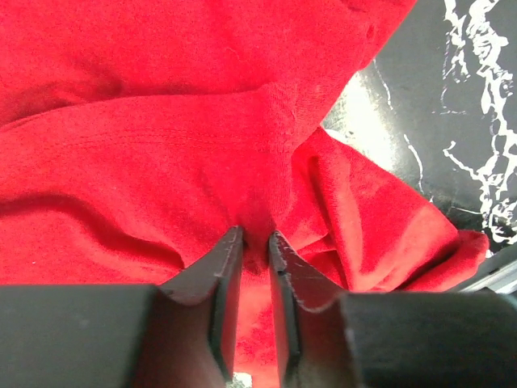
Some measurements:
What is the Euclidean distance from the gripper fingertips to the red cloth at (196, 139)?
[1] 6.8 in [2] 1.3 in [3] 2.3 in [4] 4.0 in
3

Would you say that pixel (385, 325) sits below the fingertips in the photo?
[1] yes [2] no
1

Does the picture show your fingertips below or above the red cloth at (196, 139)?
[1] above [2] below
2

